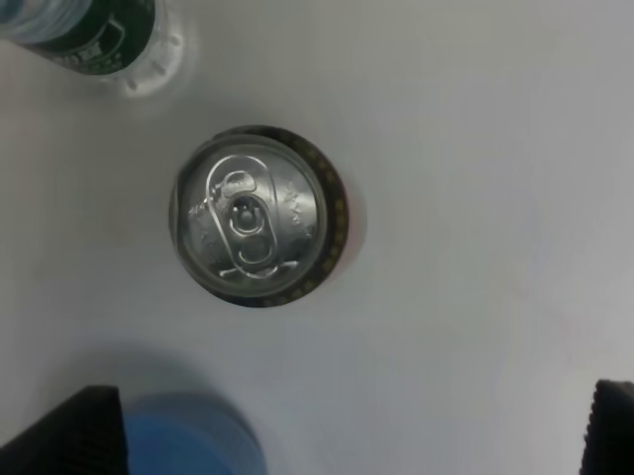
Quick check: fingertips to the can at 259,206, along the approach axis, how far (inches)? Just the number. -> 4.4
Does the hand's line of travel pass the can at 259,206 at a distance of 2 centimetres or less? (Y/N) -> N
